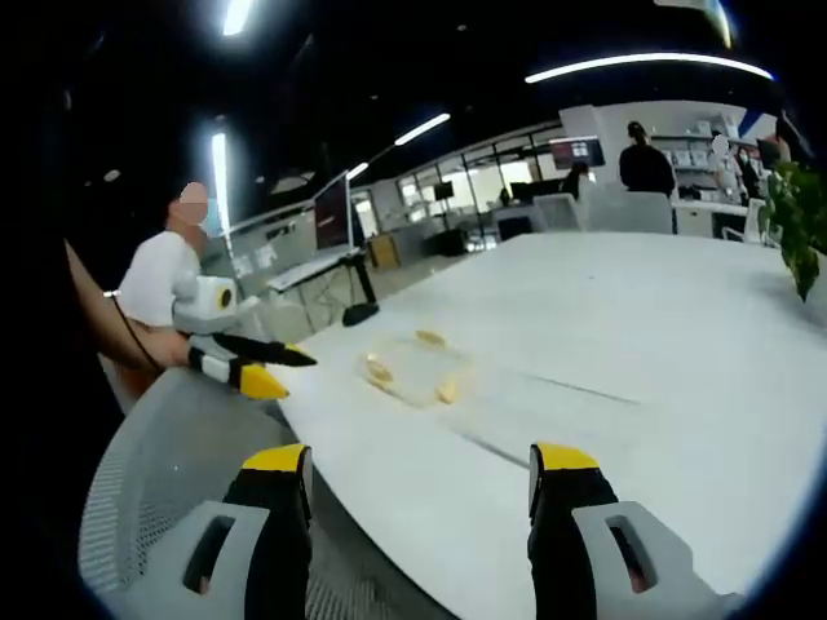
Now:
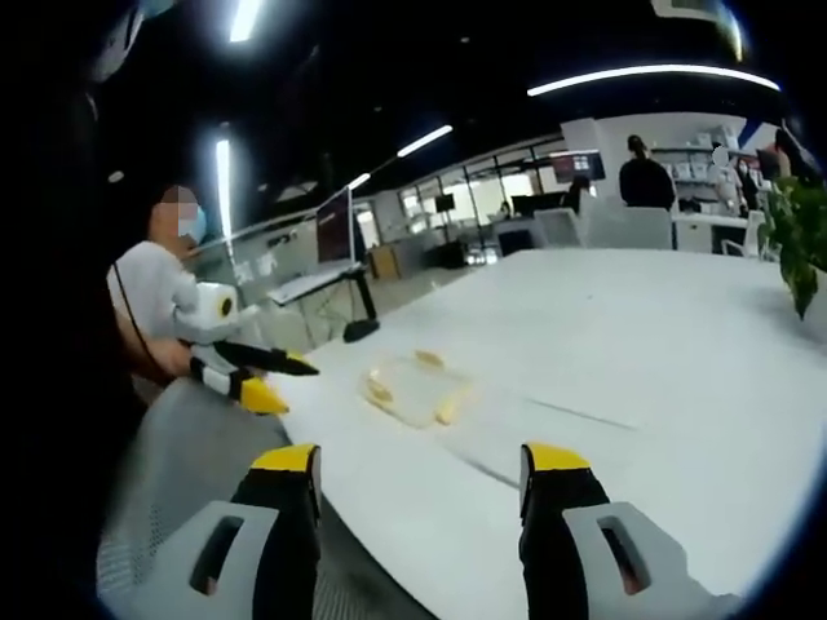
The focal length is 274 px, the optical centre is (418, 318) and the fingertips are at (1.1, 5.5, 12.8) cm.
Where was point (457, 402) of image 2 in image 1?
[460, 381]
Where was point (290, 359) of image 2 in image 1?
[288, 350]
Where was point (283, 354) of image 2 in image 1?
[281, 346]
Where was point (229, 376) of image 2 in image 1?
[228, 363]
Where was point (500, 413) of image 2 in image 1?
[503, 391]
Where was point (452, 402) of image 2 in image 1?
[455, 381]
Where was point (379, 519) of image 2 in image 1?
[381, 504]
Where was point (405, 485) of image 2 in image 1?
[407, 465]
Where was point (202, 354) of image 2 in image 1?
[201, 344]
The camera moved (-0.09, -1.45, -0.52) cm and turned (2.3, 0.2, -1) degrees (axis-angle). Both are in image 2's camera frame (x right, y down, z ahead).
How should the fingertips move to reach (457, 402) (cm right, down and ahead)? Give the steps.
Match in image 1: (460, 381)
Lens distortion: small
With the camera's turn undone = (460, 381) rotated by (-2.3, -0.2, 1) degrees = (458, 393)
Shift in y = 393 - 402 = -9 px, too small to triangulate
Estimated depth ≈ 33.3 cm
Right of the camera ≈ 5.0 cm
Down from the camera ≈ 10.6 cm
Offset = (right, down, depth) - fingertips = (5.0, 10.6, 33.3) - (1.1, 5.5, 12.8) = (3.9, 5.1, 20.5) cm
Between the fingers? no
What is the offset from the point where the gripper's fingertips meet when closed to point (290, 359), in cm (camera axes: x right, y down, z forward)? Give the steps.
Match in image 1: (288, 350)
Lens distortion: small
With the camera's turn undone = (288, 350) rotated by (-2.3, -0.2, 1) degrees = (285, 359)
Shift in x = 285 - 290 = -5 px, too small to triangulate
Estimated depth ≈ 32.3 cm
Right of the camera ≈ -16.6 cm
Down from the camera ≈ 5.3 cm
Offset = (right, down, depth) - fingertips = (-16.6, 5.3, 32.3) - (1.1, 5.5, 12.8) = (-17.7, -0.2, 19.5) cm
Between the fingers? no
